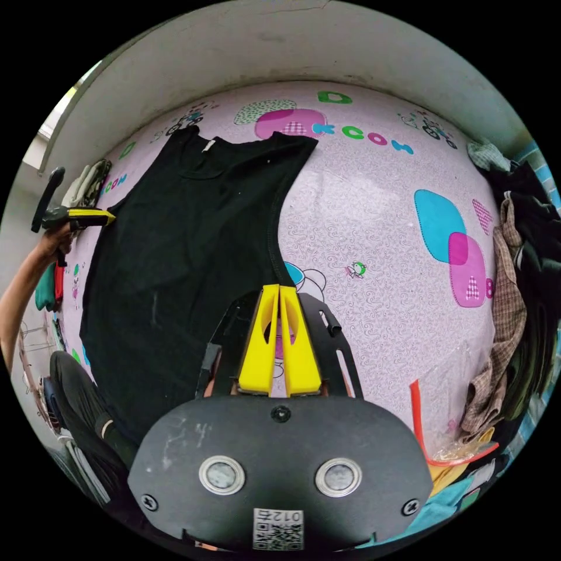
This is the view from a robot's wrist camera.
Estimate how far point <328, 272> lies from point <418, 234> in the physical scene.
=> Just about 158 mm.
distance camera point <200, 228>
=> About 220 mm.
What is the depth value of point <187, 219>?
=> Close to 227 mm.
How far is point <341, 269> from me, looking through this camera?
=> About 197 mm from the camera.
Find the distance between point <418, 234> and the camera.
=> Approximately 188 mm.
